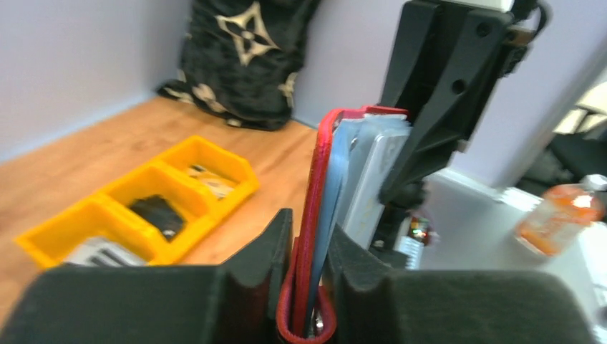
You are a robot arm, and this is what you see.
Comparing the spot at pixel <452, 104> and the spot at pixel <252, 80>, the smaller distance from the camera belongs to the spot at pixel <452, 104>.
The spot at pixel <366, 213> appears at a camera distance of 17.6 cm.
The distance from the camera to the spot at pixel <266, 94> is 82.3 cm.
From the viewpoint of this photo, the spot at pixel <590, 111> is 211.2 cm away.
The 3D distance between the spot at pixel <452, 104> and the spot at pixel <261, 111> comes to 71.3 cm.
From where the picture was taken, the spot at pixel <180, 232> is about 57.0 cm away.
